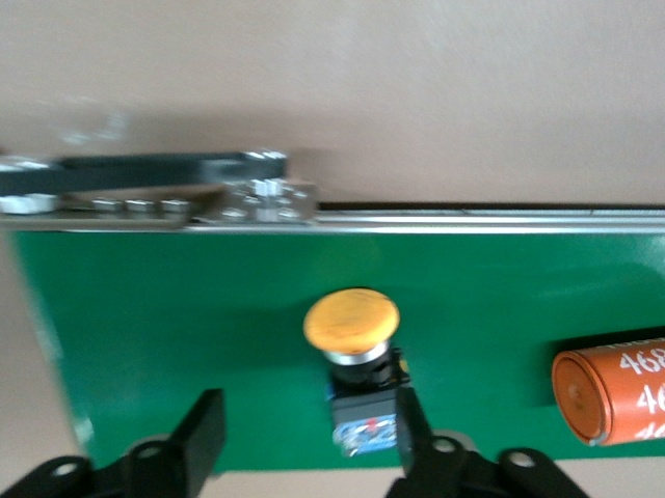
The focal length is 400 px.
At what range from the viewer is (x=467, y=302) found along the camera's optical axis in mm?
194

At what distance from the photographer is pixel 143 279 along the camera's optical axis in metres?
0.181

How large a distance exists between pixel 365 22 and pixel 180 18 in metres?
0.093

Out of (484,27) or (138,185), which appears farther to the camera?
(484,27)

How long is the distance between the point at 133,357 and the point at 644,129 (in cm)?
31.3

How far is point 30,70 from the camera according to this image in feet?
0.675

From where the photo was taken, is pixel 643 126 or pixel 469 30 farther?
pixel 643 126

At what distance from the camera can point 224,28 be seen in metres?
0.203

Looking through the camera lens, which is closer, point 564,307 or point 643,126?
point 564,307

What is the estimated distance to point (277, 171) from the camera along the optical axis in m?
0.199

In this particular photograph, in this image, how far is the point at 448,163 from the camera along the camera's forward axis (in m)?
0.239

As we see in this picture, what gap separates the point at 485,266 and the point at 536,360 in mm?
67

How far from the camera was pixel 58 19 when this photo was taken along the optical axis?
19.8 cm

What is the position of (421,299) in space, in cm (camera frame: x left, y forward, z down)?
(-4.1, 19.2, 2.2)

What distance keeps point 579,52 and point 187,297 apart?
0.794 ft

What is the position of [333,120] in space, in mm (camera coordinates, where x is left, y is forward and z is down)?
(2, 225, -74)

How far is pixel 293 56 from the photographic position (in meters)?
0.211

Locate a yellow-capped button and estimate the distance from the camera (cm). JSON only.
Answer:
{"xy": [353, 322], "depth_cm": 18.4}
